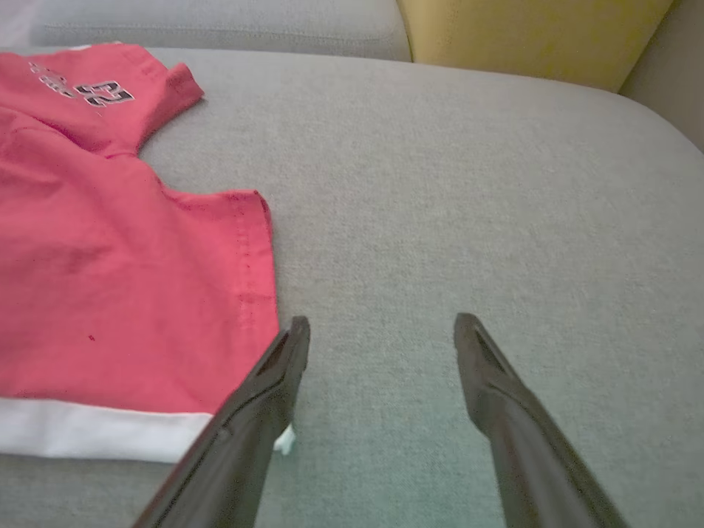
Checking: how far is the yellow cushion at (x=530, y=32) from my camera right now?
(A) 87 cm
(B) 45 cm
=> B
How far does the grey back cushion at (x=219, y=25) lie from the point of view of this shot?
(A) 33 cm
(B) 52 cm
=> B
Do you think pixel (x=671, y=221) or pixel (x=423, y=312) is closer to the camera?
(A) pixel (x=423, y=312)
(B) pixel (x=671, y=221)
=> A
In this picture, how far from the camera is pixel (x=432, y=241)?
(A) 23 cm
(B) 13 cm
=> A
Work out how far pixel (x=483, y=416) is from the camera's viewpoint.
(A) 8 cm
(B) 13 cm
(C) 5 cm
=> A
I want to know how far pixel (x=332, y=297) is from the camera.
(A) 4 cm
(B) 7 cm
(C) 12 cm
(D) 20 cm
=> D
